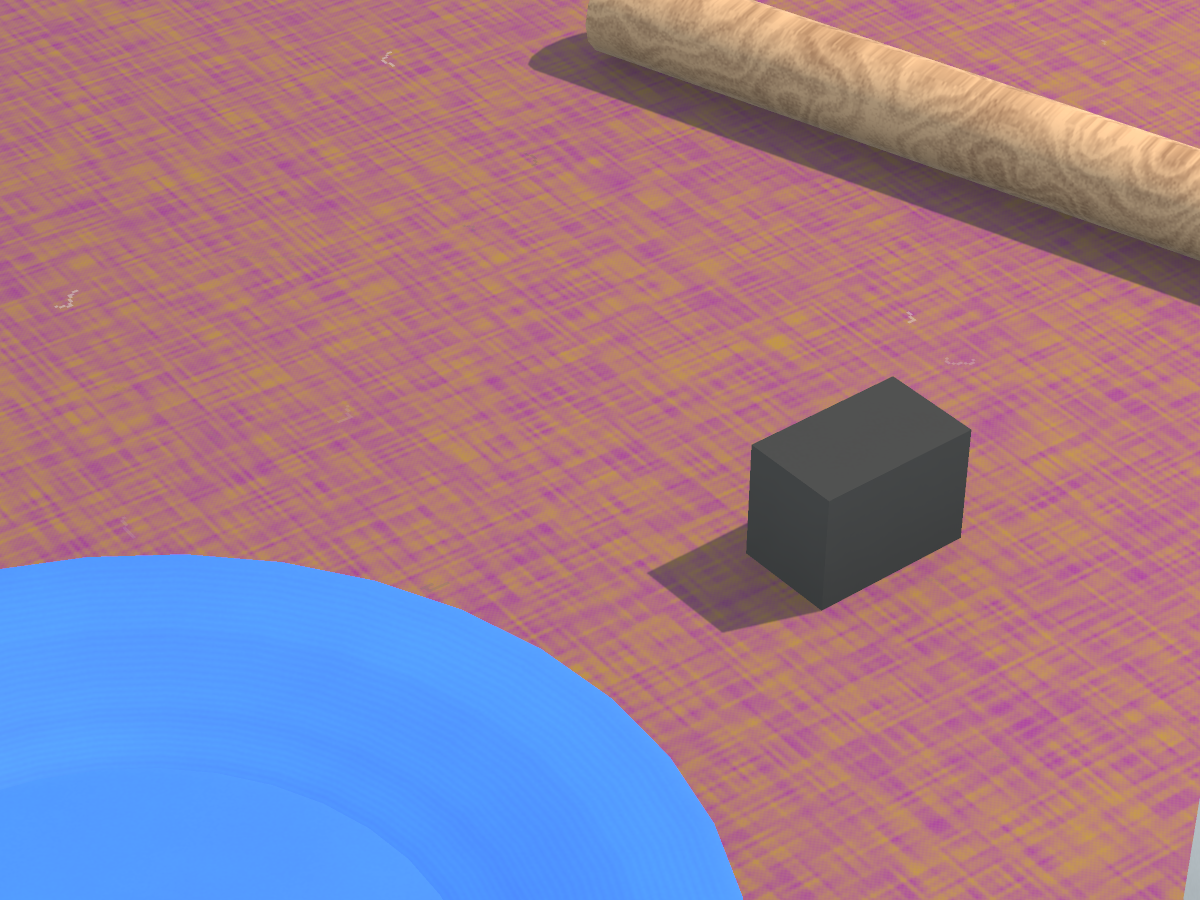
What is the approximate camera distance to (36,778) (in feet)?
2.126

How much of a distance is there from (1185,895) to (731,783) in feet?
0.319

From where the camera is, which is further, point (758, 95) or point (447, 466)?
point (758, 95)

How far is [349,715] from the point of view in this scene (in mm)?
654

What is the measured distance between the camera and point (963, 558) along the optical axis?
0.712m

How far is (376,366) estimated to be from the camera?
0.765 metres

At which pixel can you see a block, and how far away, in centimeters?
(857,492), 68.5 centimeters

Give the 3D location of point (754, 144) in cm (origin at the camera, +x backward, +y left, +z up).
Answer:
(-84.3, -3.9, 7.6)

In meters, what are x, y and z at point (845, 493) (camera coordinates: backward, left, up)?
(-0.683, -0.050, -0.009)

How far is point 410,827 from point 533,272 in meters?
0.197

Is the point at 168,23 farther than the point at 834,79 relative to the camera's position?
Yes

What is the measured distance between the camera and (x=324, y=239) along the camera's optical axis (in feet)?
2.646

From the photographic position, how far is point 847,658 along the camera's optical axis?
0.686 m

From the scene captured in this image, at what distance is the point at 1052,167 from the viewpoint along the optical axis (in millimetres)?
804

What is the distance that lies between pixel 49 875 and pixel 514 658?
0.099 meters

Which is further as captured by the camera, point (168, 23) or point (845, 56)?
point (168, 23)

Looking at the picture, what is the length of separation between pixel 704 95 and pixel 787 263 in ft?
0.258

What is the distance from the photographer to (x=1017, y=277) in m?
0.797
